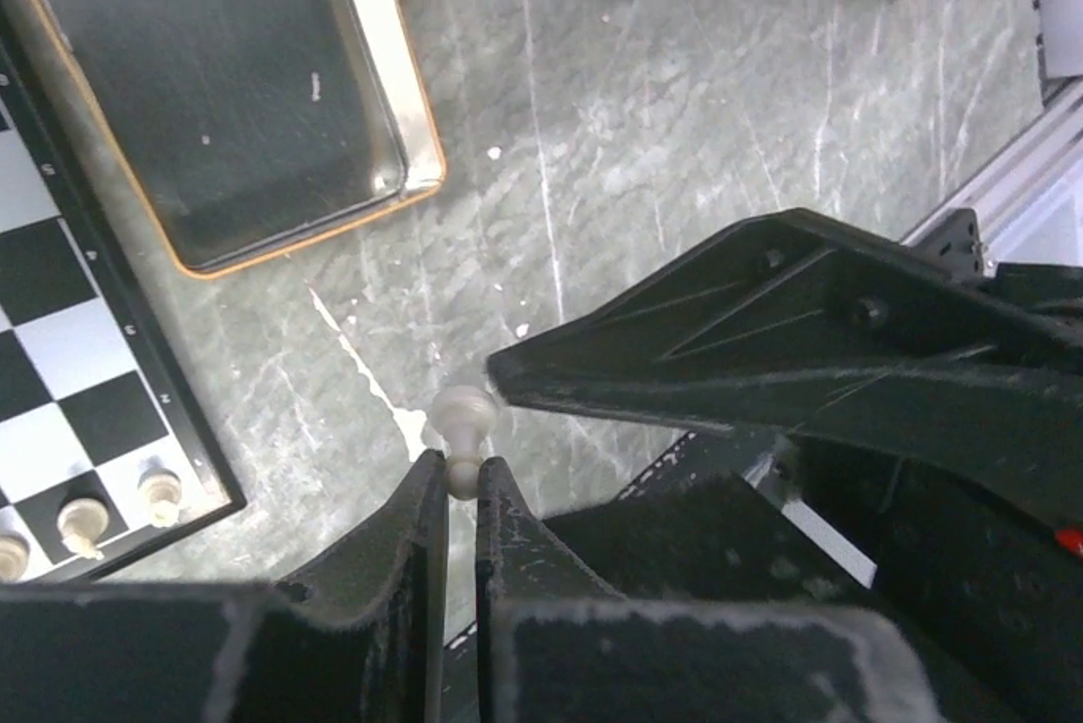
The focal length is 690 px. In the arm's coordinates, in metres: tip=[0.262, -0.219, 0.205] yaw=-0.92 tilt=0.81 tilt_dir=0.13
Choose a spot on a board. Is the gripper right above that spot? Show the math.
Board: pixel (11, 402)
Spot straight below the gripper: (288, 339)
Gap right in the picture ~ -0.109 m
Gap up in the picture ~ -0.015 m
Picture right, in the arm's axes = (cos(yaw), sin(yaw)) = (cos(-0.92), sin(-0.92)) = (0.606, -0.796)
Picture up, in the arm's axes = (-sin(yaw), cos(yaw)) = (0.796, 0.606)
Move = gap right * picture right + gap up * picture up = -0.109 * (0.606, -0.796) + (-0.015) * (0.796, 0.606) = (-0.078, 0.078) m
New position = tip + move = (0.262, -0.219) + (-0.078, 0.078) = (0.184, -0.141) m
Distance to move = sqrt((-0.078)**2 + 0.078**2) = 0.110 m
Lined up (within 0.02 m)? 0.110 >= 0.02, so no
